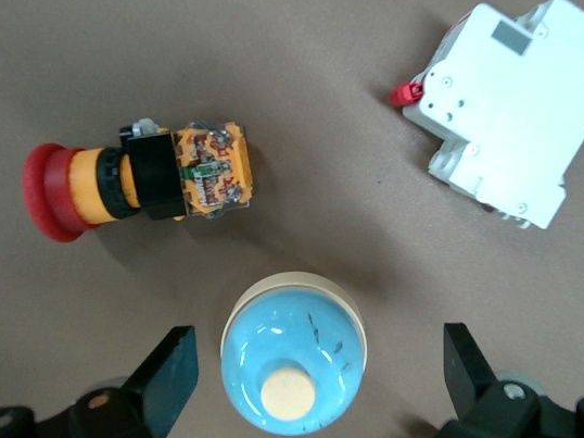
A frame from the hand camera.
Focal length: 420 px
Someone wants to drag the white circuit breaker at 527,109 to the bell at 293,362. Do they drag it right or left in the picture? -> left
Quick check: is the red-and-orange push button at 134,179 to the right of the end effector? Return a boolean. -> False
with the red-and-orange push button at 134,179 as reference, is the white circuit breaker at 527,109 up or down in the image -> up
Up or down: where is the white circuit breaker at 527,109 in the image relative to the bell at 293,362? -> up
